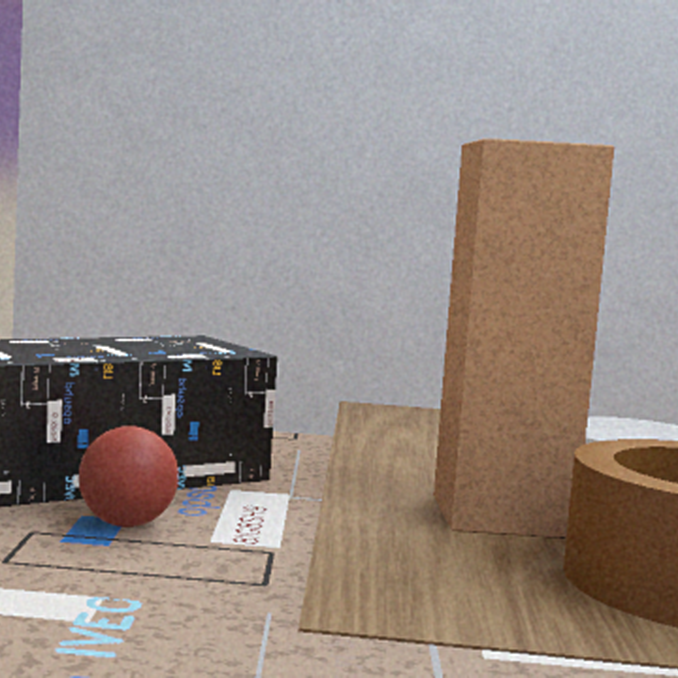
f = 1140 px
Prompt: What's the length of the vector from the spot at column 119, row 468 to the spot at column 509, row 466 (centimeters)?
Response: 17

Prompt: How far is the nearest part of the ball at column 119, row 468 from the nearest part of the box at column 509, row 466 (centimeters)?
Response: 12

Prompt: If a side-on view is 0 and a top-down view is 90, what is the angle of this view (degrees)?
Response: 7

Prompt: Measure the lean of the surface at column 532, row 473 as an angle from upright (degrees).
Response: 0

